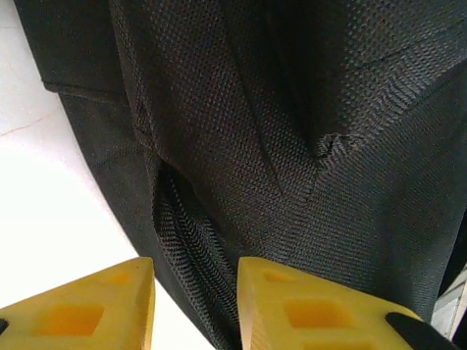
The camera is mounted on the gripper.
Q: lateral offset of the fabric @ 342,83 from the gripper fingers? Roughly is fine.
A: Roughly 0.03 m right.
